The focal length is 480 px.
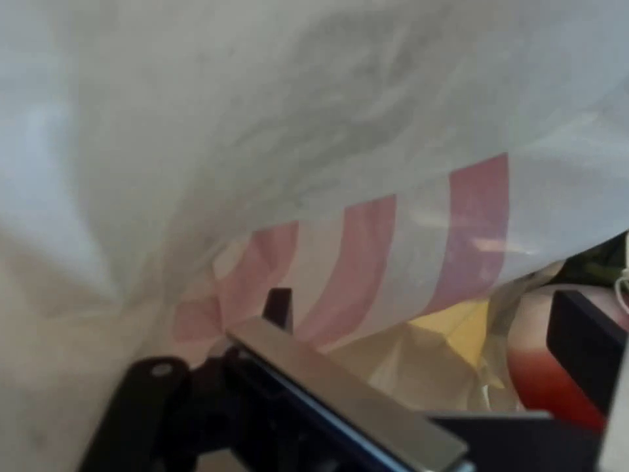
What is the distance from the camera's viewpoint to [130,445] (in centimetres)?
8.3

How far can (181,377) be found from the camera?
0.10 metres

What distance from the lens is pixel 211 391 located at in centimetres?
10.3

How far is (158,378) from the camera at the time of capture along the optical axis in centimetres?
9.9

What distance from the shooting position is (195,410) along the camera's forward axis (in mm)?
99

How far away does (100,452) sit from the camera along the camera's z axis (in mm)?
82
